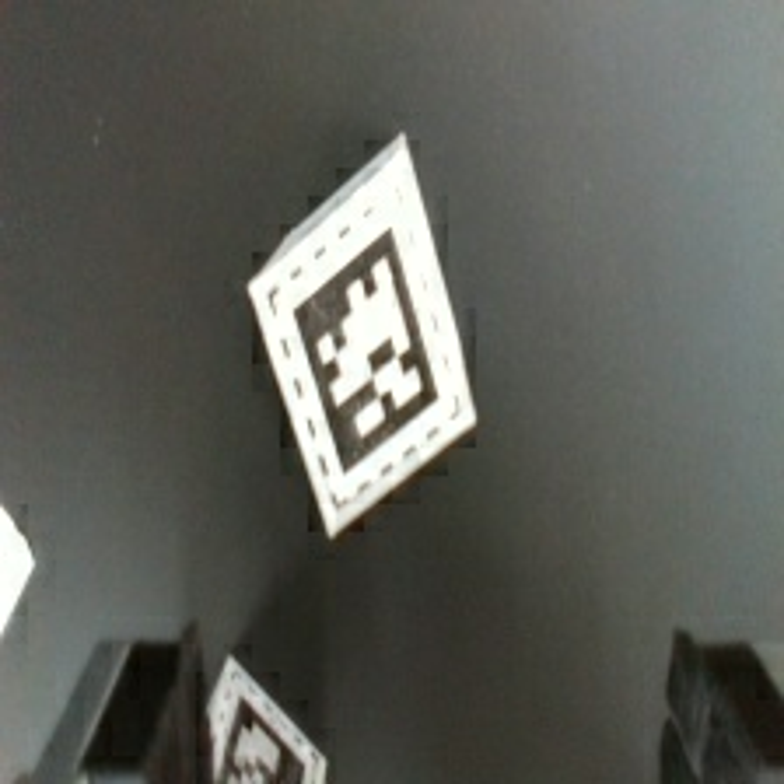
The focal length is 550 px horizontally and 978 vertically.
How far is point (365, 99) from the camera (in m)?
0.12
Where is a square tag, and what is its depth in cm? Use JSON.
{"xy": [355, 313], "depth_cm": 10.0}
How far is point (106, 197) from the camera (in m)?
0.13
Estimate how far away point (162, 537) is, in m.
0.14
